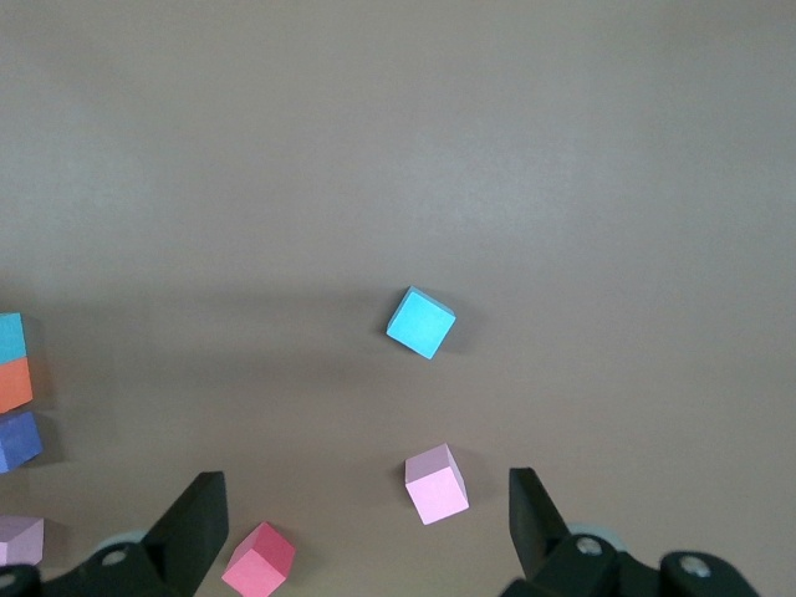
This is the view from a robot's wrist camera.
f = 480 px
Distance of the pink cube at 435,484 from the gripper fingertips? Roughly is fine. Answer: 449 millimetres
how far do I still have to push forward to be even with the teal-blue foam cube at 421,322
Roughly is fine. Answer: 394 millimetres
How far should you strafe to line up with the teal-blue foam cube at 421,322? Roughly is fine. Answer: 38 millimetres right
